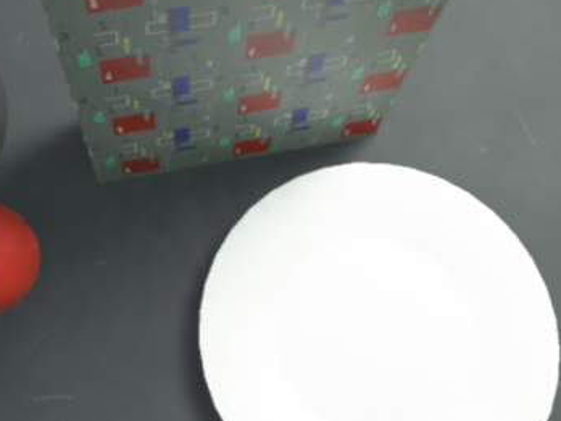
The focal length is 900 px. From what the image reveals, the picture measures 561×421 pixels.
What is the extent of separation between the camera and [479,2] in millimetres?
730

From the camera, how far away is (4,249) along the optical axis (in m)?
0.571

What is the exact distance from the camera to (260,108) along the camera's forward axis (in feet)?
1.919

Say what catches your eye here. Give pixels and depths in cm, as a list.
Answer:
- plate (379, 342): 64.1 cm

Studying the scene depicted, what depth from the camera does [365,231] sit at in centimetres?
66.2

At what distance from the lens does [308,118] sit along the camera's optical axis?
0.622 metres

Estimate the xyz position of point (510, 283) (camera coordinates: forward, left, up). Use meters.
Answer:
(0.653, -0.158, -0.050)

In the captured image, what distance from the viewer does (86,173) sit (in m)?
0.659

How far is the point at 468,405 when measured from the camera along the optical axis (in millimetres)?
633

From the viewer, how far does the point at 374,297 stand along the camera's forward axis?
25.59 inches

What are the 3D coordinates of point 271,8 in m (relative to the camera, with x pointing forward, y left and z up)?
(0.457, 0.005, 0.103)

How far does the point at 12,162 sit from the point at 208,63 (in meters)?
0.228
